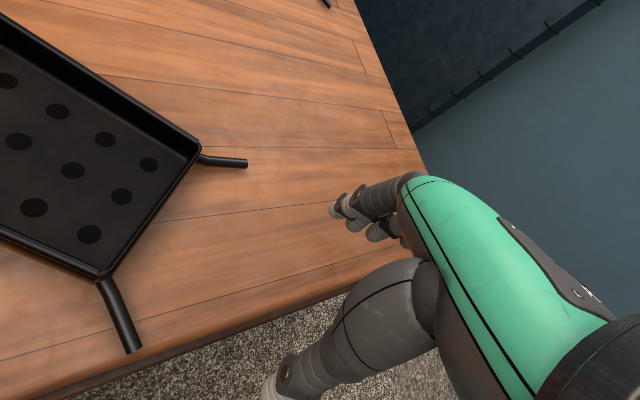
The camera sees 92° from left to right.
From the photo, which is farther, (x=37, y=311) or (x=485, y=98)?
(x=485, y=98)

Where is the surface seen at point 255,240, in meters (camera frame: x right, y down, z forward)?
(-0.095, 0.059, 0.458)

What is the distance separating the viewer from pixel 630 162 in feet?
3.850

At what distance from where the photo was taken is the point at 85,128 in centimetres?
38.4

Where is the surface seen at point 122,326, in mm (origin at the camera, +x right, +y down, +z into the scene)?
(-202, 130, 320)

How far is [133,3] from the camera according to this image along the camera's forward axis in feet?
1.631

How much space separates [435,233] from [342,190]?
0.500 meters

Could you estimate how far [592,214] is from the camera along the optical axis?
4.178ft

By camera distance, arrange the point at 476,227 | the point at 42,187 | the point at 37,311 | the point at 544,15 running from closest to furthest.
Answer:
the point at 476,227, the point at 37,311, the point at 42,187, the point at 544,15

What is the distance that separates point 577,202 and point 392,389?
1120 mm

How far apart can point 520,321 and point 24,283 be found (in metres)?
0.412

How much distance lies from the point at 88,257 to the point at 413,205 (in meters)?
0.365

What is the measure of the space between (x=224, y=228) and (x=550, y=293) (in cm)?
41.2

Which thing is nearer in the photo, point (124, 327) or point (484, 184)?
point (124, 327)

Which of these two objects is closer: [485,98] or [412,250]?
[412,250]

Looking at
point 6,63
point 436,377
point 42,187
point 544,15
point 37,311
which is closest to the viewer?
point 37,311

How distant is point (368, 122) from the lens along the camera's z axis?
0.733m

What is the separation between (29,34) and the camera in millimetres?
342

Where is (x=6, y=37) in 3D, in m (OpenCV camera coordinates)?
(-0.359, -0.186, 0.358)

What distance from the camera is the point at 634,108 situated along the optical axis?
3.780 feet

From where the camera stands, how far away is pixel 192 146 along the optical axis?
0.419 m

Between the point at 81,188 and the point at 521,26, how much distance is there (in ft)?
4.838

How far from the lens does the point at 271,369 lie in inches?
43.95
